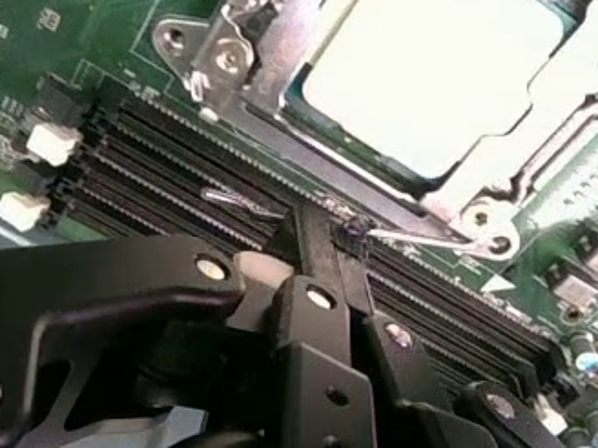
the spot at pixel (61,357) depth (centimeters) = 8.7
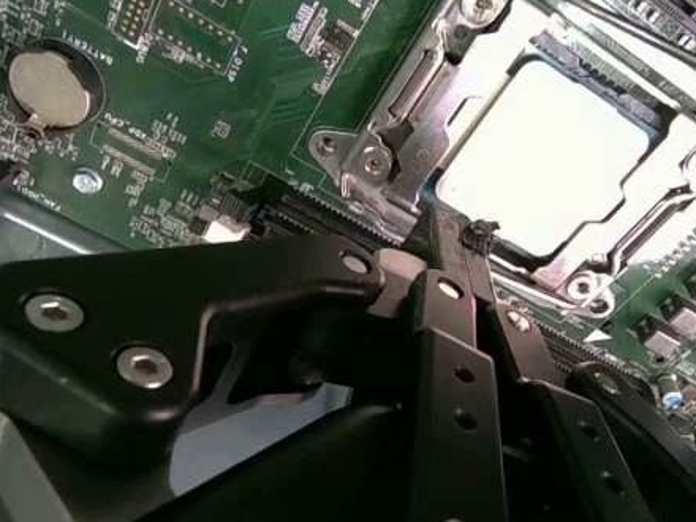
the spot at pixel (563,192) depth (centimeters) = 15.8
